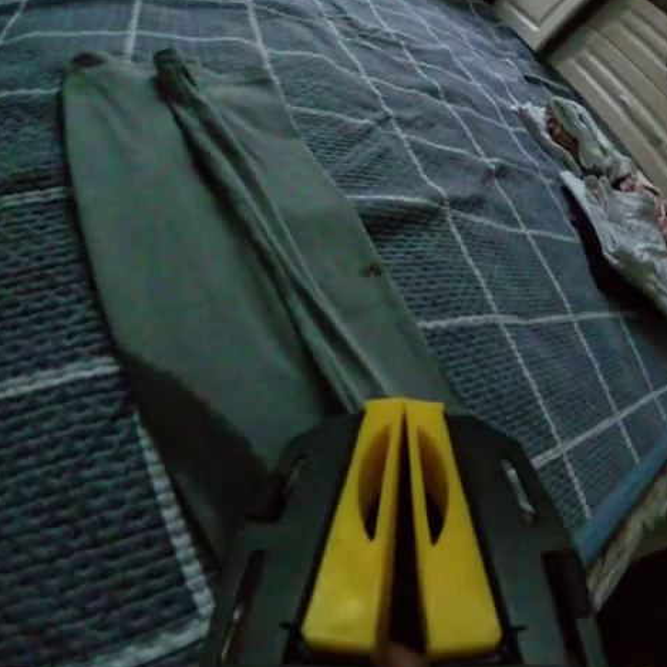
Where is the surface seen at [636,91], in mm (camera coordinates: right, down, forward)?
(1126, -1041, 1150)

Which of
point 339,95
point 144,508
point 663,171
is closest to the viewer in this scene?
point 144,508

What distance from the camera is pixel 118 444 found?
244 mm

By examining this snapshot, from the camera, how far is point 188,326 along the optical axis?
299mm

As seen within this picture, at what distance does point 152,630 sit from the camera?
0.617ft

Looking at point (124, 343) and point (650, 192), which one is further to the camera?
point (650, 192)

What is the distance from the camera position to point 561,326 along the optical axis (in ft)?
1.85

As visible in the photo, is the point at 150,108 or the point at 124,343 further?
the point at 150,108

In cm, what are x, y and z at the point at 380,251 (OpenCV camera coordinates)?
(5.2, -9.6, 46.1)

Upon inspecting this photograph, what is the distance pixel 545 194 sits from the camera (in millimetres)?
783

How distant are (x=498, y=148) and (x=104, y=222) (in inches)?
30.74

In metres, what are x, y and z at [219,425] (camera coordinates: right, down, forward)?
(-0.081, 0.062, 0.272)

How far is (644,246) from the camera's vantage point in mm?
730

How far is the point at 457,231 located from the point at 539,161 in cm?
53.1

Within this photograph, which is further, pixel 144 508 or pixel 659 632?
pixel 659 632

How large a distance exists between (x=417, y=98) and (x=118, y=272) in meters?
0.70

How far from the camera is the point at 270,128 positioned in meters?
0.47

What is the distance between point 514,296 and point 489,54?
123.3cm

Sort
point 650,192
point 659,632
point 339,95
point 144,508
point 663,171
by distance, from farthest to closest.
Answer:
point 663,171 > point 650,192 > point 339,95 > point 659,632 > point 144,508

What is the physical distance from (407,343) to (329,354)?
10.3 cm

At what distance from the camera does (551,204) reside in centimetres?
77.0

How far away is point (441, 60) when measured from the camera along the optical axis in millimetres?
944

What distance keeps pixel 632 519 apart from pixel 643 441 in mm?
158
